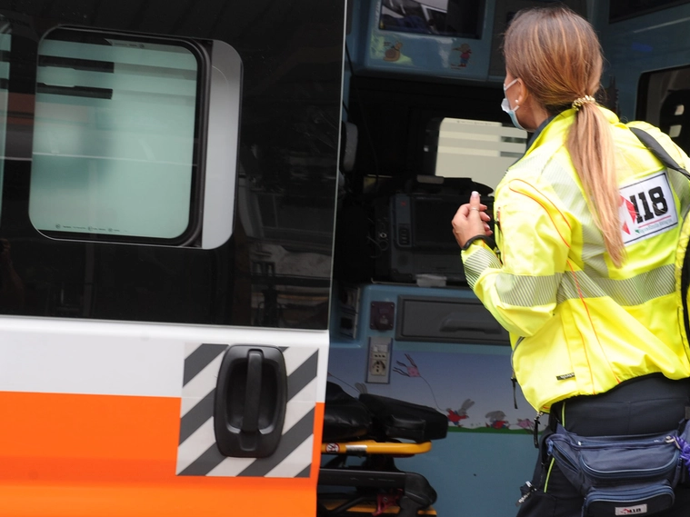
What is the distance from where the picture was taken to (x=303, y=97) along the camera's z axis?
7.25ft

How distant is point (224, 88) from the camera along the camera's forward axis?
2230 millimetres

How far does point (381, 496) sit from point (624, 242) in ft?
6.74

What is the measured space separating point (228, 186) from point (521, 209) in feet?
2.24

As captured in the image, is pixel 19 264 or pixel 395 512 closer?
pixel 19 264

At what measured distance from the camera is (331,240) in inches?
86.9

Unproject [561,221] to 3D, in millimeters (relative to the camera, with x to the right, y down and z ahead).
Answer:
(452, -78, 1970)

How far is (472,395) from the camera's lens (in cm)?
444

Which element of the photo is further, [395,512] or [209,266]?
[395,512]

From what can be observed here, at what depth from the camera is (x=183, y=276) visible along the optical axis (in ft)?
7.16

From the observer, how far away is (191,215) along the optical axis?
87.8 inches

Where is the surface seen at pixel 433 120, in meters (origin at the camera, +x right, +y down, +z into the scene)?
(0.46, -0.72, 4.92)

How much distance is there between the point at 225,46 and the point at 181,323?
0.64 metres

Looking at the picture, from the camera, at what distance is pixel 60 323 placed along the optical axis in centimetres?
216

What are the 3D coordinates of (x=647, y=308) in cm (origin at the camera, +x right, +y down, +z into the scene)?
(67, 11, 206)

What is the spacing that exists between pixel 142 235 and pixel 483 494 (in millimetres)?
2655

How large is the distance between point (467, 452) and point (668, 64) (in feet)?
6.38

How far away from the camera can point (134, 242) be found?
2219 millimetres

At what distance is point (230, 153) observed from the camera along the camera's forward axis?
2.23m

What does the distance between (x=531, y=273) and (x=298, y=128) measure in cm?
65
